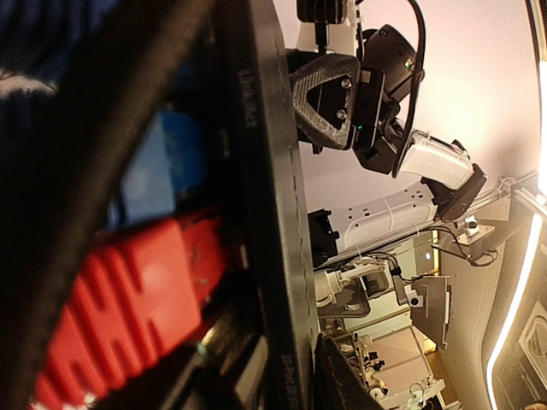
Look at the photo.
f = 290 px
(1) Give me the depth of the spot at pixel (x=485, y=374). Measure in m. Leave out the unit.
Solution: 2.921
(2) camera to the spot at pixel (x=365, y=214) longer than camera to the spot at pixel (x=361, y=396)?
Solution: Yes
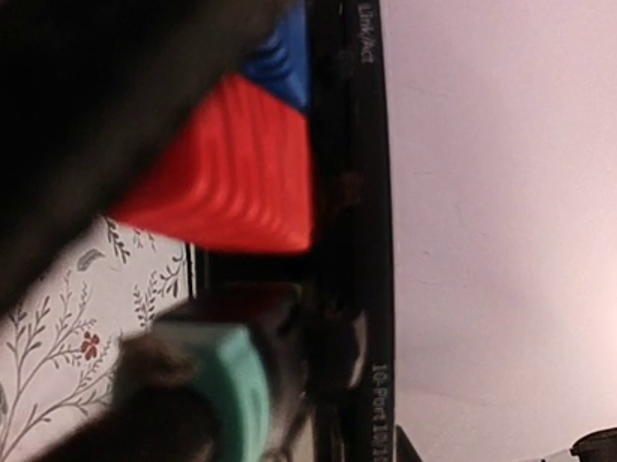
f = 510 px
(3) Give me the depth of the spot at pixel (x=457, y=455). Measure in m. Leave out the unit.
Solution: 0.755
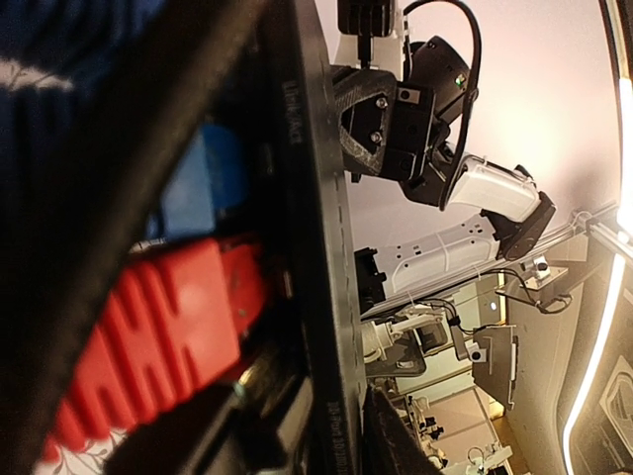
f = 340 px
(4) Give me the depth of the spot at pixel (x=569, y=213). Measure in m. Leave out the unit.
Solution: 0.736
